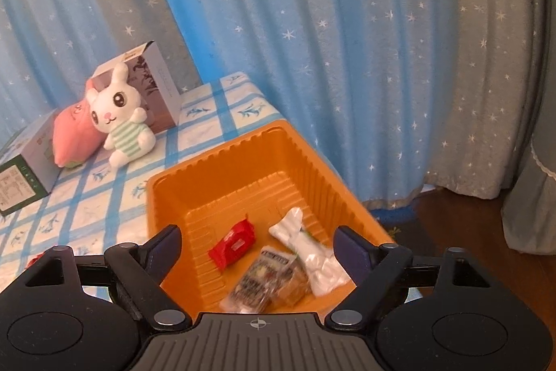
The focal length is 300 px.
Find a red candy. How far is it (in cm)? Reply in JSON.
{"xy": [234, 244], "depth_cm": 33.8}
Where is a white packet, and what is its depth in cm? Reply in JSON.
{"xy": [309, 250], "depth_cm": 30.2}
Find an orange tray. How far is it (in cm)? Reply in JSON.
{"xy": [194, 186], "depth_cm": 42.9}
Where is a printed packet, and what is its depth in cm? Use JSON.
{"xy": [259, 281], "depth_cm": 29.3}
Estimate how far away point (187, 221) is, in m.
0.423
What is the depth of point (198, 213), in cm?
43.2
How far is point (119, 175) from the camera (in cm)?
57.8
